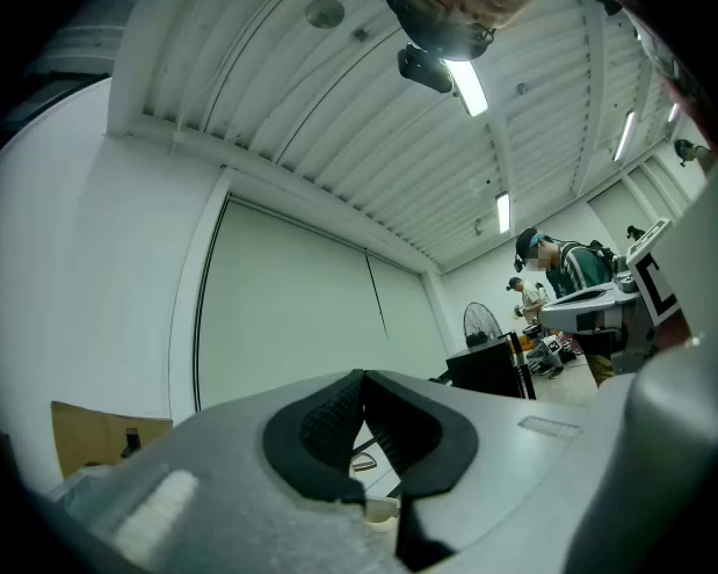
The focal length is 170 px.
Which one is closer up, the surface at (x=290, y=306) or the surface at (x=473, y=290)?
The surface at (x=290, y=306)
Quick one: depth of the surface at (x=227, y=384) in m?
0.74 m
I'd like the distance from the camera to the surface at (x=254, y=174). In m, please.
1.19 m
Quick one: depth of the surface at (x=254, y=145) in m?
1.11 m
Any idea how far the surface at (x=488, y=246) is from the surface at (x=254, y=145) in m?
4.51 m
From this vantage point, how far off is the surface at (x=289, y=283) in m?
1.31 m
